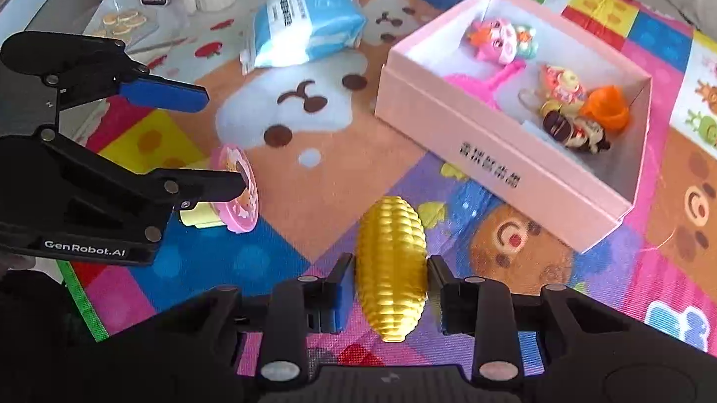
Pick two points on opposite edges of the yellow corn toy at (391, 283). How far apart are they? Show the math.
Physical span ~ 5.5 cm
Edges: (391, 196), (391, 341)
Span in pixels = 341 - 196 = 145 px
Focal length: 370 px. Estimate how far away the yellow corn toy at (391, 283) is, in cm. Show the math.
Depth = focal length * physical span / span in pixels = 370 * 5.5 / 145 = 14.0 cm
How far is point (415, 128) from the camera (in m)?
0.285
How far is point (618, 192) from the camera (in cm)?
24.0
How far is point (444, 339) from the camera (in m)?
0.212
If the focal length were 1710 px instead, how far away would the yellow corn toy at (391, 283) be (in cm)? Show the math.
Depth = focal length * physical span / span in pixels = 1710 * 5.5 / 145 = 64.9 cm
